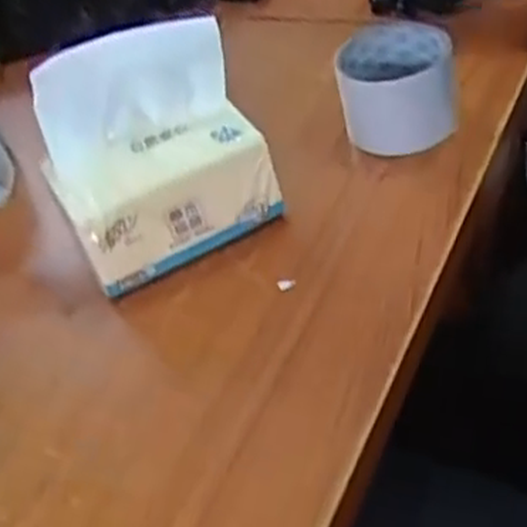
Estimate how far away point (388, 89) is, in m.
0.60
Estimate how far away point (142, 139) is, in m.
0.51
